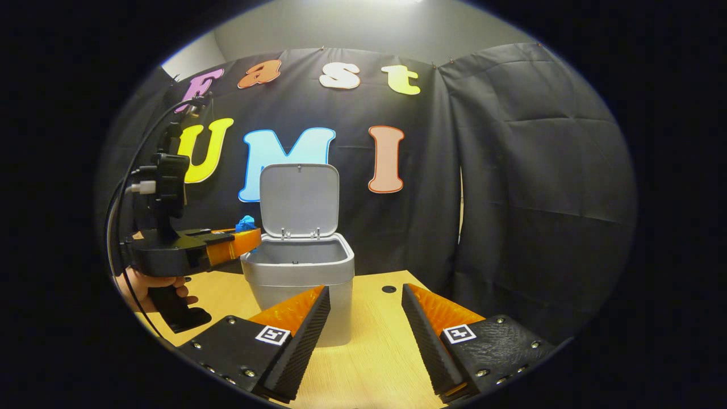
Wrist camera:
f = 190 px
The z-distance from the camera to the bin near x=300, y=267 is twenty-five centimetres.
Pixel x=433, y=171 lies at roughly seventy-two centimetres from the camera.
The depth gap between pixel x=227, y=191 and the farther pixel x=417, y=128 is sixteen centimetres.
From the lens, pixel x=414, y=217 is about seventy-seven centimetres away.
